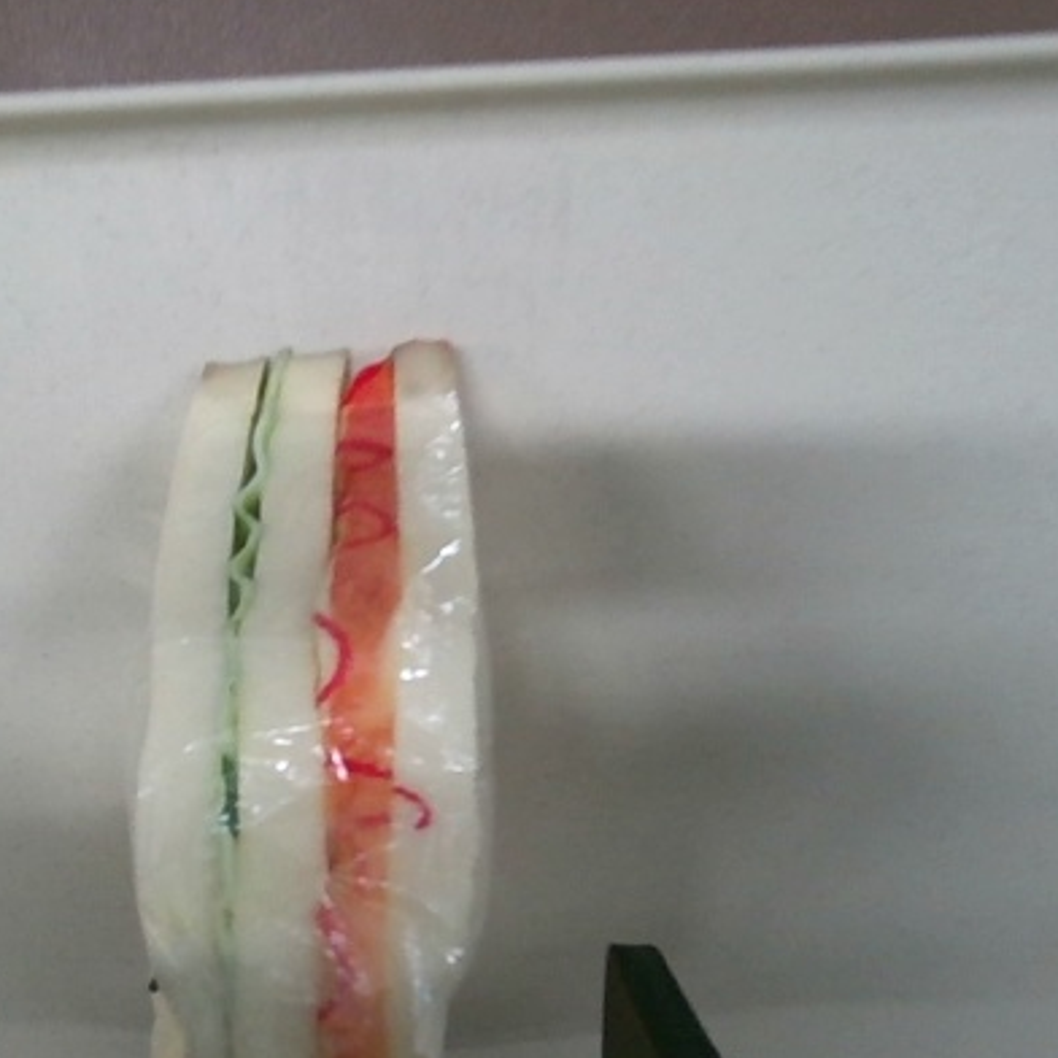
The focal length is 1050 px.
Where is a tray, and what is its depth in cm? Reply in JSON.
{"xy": [862, 500], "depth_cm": 19.8}
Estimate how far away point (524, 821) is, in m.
0.219
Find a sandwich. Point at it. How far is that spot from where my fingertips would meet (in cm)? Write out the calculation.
Where the fingertips would meet: at (304, 959), depth ≈ 16.3 cm
Sandwich: at (314, 773), depth ≈ 14.2 cm
Ahead = object depth − fingertip depth = 14.2 − 16.3 = -2.1 cm
Right of the fingertips ≈ 0.3 cm
Down from the fingertips ≈ -3.2 cm
Distance = √(ahead² + right² + down²) = √((-2.1)² + 0.3² + (-3.2)²) = 3.8 cm
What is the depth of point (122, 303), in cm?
19.0
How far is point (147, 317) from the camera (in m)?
0.190
